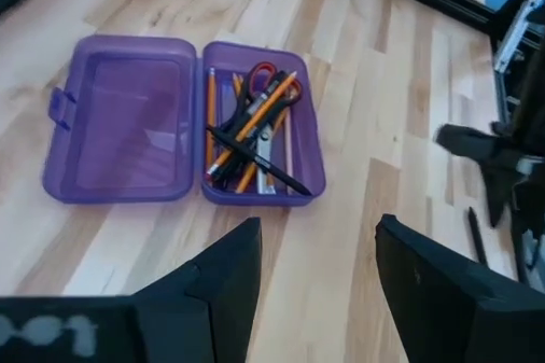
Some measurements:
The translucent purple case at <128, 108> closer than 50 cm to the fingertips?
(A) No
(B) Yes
(B)
